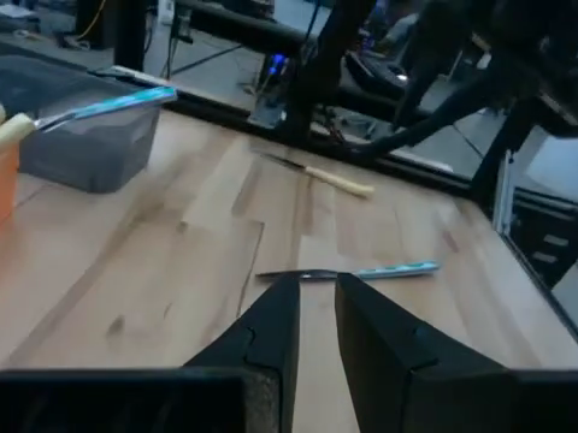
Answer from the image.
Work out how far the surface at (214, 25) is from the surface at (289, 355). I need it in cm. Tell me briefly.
Approximately 114.5 cm.
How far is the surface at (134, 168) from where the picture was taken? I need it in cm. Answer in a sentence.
It's roughly 46.1 cm from the lens.
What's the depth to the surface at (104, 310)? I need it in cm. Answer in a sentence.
The camera is 29.1 cm from the surface at (104, 310).
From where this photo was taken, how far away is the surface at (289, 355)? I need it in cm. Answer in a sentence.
The camera is 6.5 cm from the surface at (289, 355).
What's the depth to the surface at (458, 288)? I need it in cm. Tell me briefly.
Roughly 45.9 cm.
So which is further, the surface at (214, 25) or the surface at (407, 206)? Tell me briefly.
The surface at (214, 25).
